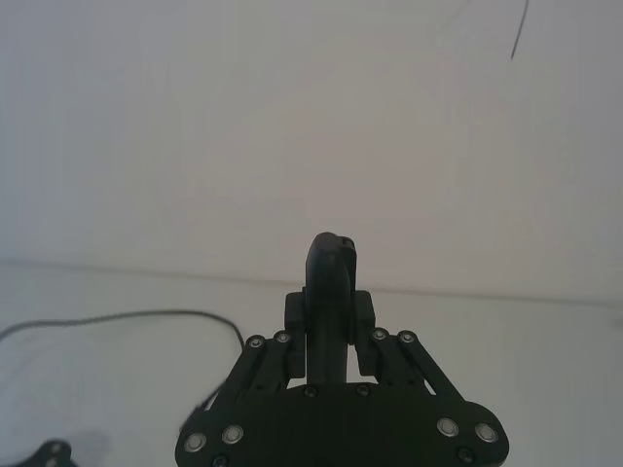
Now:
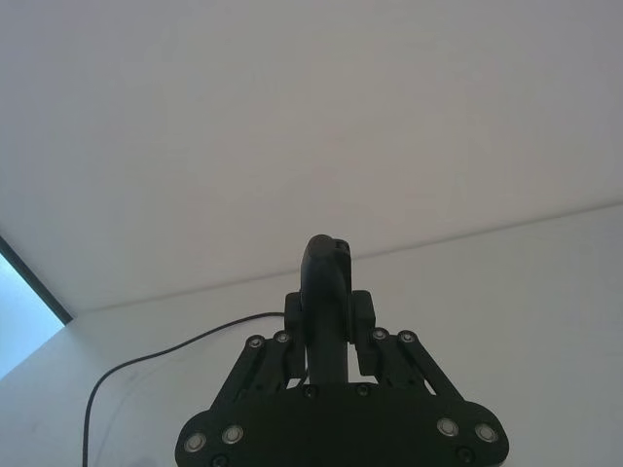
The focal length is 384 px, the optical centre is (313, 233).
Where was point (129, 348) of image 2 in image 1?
[34, 310]
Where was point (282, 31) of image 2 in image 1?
[296, 72]
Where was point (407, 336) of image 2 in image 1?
on the gripper
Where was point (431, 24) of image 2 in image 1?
[415, 116]
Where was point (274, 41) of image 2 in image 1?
[286, 77]
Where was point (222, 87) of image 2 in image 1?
[224, 95]
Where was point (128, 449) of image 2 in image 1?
[19, 411]
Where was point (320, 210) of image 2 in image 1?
[272, 232]
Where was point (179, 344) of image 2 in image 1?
[96, 319]
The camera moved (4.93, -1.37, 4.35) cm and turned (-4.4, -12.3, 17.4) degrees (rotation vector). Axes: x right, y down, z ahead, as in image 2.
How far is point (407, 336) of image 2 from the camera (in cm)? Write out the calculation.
Same point in image 1: it moves with the camera, so can't triangulate
Estimated depth ~ 14.8 cm
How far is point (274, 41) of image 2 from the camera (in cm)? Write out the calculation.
Same point in image 1: (286, 77)
Lens distortion: small
With the camera's turn undone = (286, 77) rotated by (4.4, 12.3, -17.4) degrees = (316, 46)
Parallax in x = 316 - 274 = 42 px
Pixels from centre = 316 - 313 = 3 px
Depth = (focal length * move right - pixels from centre * move ahead) / parallax = (384 * 4.93 - 3 * 4.35) / 42 = (1893.12 - 13.05) / 42 = 1880.07 / 42 = 44.8 cm
